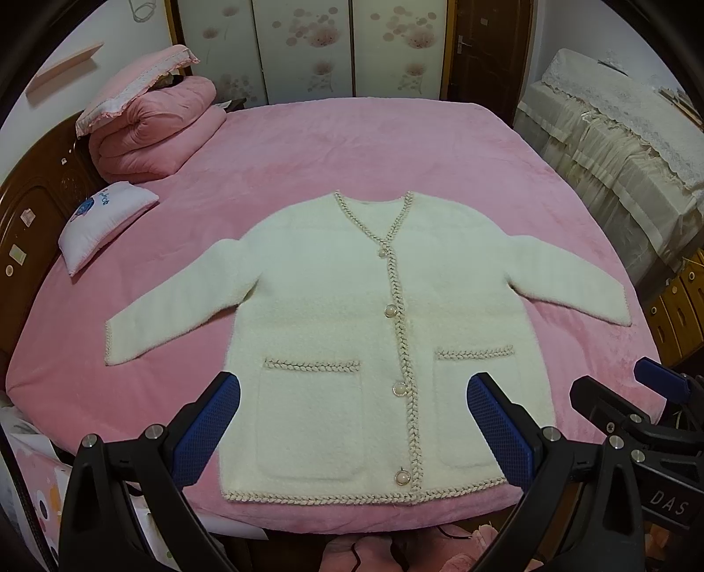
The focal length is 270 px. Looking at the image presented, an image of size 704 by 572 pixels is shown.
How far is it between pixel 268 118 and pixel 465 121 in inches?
37.64

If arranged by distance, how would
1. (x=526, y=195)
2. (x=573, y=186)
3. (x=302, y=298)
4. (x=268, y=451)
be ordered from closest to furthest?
(x=268, y=451)
(x=302, y=298)
(x=526, y=195)
(x=573, y=186)

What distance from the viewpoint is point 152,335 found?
1.468 feet

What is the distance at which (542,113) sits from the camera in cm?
116.0

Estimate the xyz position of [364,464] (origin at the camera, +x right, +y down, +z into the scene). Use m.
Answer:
(0.018, 0.223, 0.321)

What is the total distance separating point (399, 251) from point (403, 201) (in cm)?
17.7

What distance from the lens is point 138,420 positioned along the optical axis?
34.5cm

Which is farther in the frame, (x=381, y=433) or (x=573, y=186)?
(x=573, y=186)

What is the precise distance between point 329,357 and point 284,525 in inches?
10.93

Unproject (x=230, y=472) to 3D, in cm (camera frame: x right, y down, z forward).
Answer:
(-17.7, 25.4, 31.2)

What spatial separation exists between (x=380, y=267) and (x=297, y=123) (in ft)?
3.074

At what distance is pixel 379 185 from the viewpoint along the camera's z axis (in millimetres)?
683

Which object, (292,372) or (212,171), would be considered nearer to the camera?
(292,372)

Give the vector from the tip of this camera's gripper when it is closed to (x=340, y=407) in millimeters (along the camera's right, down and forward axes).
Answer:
(-15, 118, 236)

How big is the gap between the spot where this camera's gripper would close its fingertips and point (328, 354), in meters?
0.287

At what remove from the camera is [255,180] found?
73.8cm

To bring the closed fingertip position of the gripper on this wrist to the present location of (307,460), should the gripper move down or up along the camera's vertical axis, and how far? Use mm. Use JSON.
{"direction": "down", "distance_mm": 185}

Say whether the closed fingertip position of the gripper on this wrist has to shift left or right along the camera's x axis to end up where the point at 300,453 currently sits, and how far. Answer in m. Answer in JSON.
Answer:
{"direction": "left", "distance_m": 0.070}

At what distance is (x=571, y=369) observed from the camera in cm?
37.2

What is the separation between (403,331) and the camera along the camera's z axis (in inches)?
16.82

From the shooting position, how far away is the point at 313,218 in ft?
1.938

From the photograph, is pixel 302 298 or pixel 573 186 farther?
pixel 573 186

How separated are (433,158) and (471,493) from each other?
896 mm

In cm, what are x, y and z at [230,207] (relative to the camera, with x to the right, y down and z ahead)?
(-33.0, -25.0, 66.5)

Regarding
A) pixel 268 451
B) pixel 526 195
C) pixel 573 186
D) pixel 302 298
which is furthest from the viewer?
pixel 573 186

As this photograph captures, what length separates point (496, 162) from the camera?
0.780 m

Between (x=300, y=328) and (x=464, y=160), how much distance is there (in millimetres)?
771
